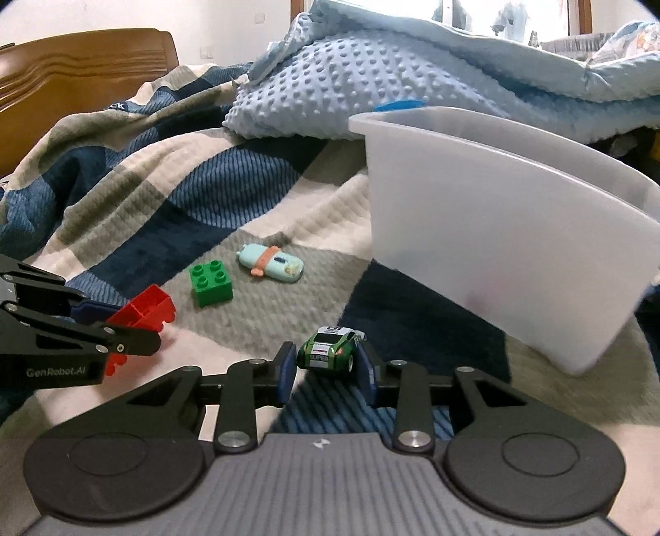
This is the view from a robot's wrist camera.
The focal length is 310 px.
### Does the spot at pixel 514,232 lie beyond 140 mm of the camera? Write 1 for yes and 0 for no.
1

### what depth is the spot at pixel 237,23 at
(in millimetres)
1709 mm

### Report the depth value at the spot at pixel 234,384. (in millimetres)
82 mm

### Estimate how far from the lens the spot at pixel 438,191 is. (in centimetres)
20.7 cm

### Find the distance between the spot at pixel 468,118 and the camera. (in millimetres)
300 mm

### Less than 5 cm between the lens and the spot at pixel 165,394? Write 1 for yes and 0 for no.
0

